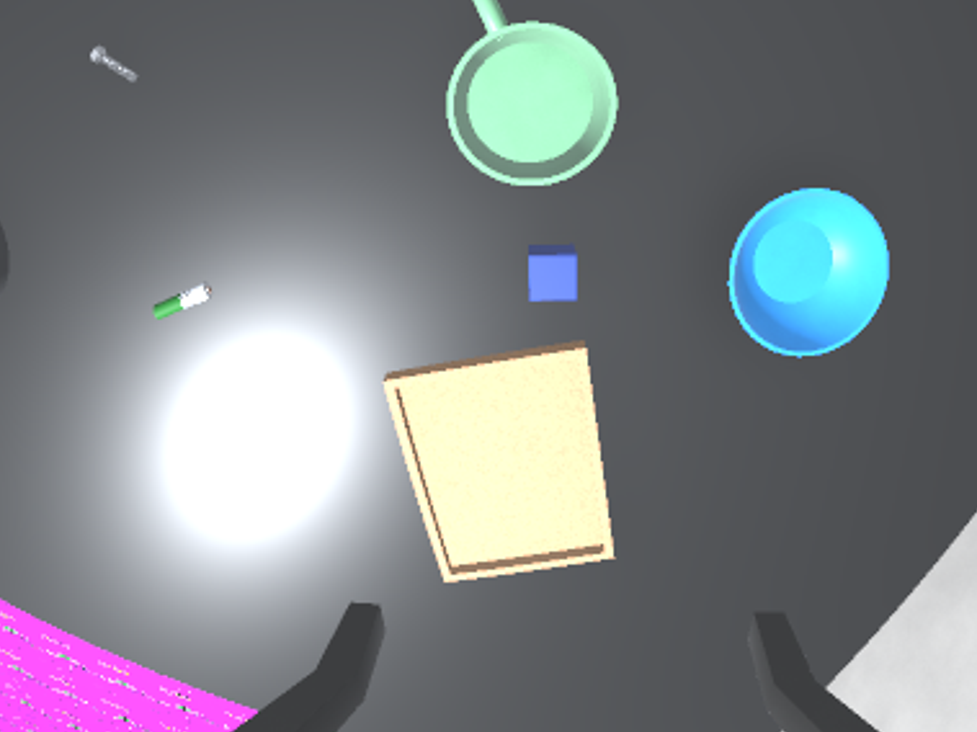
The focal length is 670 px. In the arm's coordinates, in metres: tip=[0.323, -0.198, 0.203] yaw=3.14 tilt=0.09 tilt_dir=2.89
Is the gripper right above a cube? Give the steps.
Cube: at (552, 271)
Where the gripper would land: (538, 299)
Error right in the picture ~ 0.009 m
Error up in the picture ~ 0.016 m
Picture right, in the arm's axes = (cos(yaw), sin(yaw)) = (cos(3.14), sin(3.14)) = (-1.000, 0.002)
Picture up, in the arm's axes = (-sin(yaw), cos(yaw)) = (-0.002, -1.000)
Move = error right * picture right + error up * picture up = 0.009 * (-1.000, 0.002) + 0.016 * (-0.002, -1.000) = (-0.009, -0.016) m
Goal = tip + move = (0.323, -0.198) + (-0.009, -0.016) = (0.314, -0.214) m
Length of the move = sqrt((-0.009)**2 + (-0.016)**2) = 0.018 m
Lined up (within 0.02 m)? 0.018 < 0.02, so yes
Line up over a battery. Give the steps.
Battery: at (181, 300)
Where the gripper would land: (538, 299)
Error right in the picture ~ -0.230 m
Error up in the picture ~ 0.006 m
Picture right, in the arm's axes = (cos(yaw), sin(yaw)) = (cos(3.14), sin(3.14)) = (-1.000, 0.002)
Picture up, in the arm's axes = (-sin(yaw), cos(yaw)) = (-0.002, -1.000)
Move = error right * picture right + error up * picture up = -0.230 * (-1.000, 0.002) + 0.006 * (-0.002, -1.000) = (0.230, -0.006) m
Goal = tip + move = (0.323, -0.198) + (0.230, -0.006) = (0.553, -0.204) m
Length of the move = sqrt(0.230**2 + (-0.006)**2) = 0.230 m
Lined up before moving (within 0.02 m)? 0.230 >= 0.02, so no
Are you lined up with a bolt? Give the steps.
Bolt: at (112, 63)
Where the gripper would land: (538, 299)
Error right in the picture ~ -0.263 m
Error up in the picture ~ 0.165 m
Picture right, in the arm's axes = (cos(yaw), sin(yaw)) = (cos(3.14), sin(3.14)) = (-1.000, 0.002)
Picture up, in the arm's axes = (-sin(yaw), cos(yaw)) = (-0.002, -1.000)
Move = error right * picture right + error up * picture up = -0.263 * (-1.000, 0.002) + 0.165 * (-0.002, -1.000) = (0.263, -0.166) m
Goal = tip + move = (0.323, -0.198) + (0.263, -0.166) = (0.586, -0.364) m
Length of the move = sqrt(0.263**2 + (-0.166)**2) = 0.311 m
Lined up (within 0.02 m)? 0.311 >= 0.02, so no
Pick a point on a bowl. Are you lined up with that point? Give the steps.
Bowl: at (808, 271)
Where the gripper would land: (538, 299)
Error right in the picture ~ 0.173 m
Error up in the picture ~ 0.013 m
Picture right, in the arm's axes = (cos(yaw), sin(yaw)) = (cos(3.14), sin(3.14)) = (-1.000, 0.002)
Picture up, in the arm's axes = (-sin(yaw), cos(yaw)) = (-0.002, -1.000)
Move = error right * picture right + error up * picture up = 0.173 * (-1.000, 0.002) + 0.013 * (-0.002, -1.000) = (-0.173, -0.013) m
Goal = tip + move = (0.323, -0.198) + (-0.173, -0.013) = (0.150, -0.211) m
Length of the move = sqrt((-0.173)**2 + (-0.013)**2) = 0.173 m
Lined up (within 0.02 m)? 0.173 >= 0.02, so no
